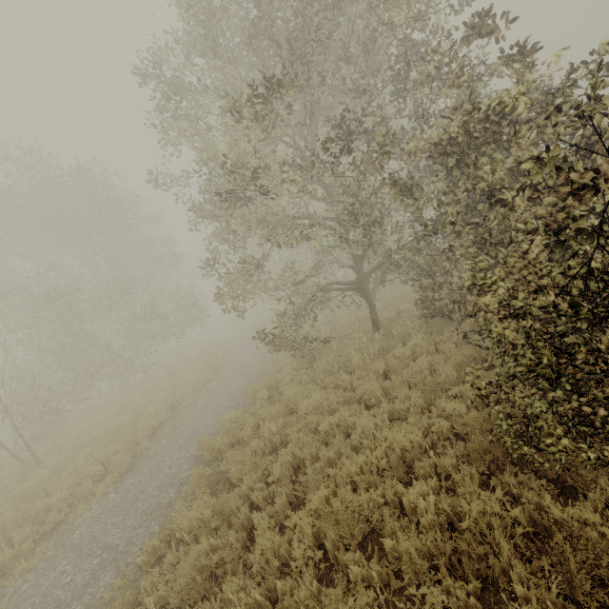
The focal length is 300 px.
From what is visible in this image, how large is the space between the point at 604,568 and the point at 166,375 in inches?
721

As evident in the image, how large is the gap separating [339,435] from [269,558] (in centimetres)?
271

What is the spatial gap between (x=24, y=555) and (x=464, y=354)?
1089 cm

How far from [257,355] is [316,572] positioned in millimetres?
12154

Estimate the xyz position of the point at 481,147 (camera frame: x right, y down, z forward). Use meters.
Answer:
(2.84, -2.53, 4.90)

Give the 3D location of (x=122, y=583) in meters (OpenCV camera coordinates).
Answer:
(-3.08, 4.72, 5.15)

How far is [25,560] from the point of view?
6.68 m

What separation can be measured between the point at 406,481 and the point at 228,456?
137 inches

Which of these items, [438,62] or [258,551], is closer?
[258,551]

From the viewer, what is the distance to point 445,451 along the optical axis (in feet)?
15.8

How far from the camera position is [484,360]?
5.75 metres

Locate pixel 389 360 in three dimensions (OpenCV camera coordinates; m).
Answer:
(2.33, 1.52, 8.34)

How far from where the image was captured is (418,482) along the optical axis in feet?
14.9

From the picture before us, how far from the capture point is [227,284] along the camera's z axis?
9.66 m

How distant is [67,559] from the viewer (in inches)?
245

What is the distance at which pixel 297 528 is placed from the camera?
15.0 feet

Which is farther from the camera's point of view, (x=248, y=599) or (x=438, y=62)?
(x=438, y=62)

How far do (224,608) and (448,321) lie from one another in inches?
361

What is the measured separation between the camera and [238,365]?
15.3 m

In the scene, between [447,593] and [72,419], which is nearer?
[447,593]

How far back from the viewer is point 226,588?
392cm

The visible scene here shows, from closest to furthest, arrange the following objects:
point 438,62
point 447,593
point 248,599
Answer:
point 447,593
point 248,599
point 438,62

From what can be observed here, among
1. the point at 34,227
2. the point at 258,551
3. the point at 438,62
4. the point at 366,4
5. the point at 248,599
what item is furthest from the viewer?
the point at 34,227
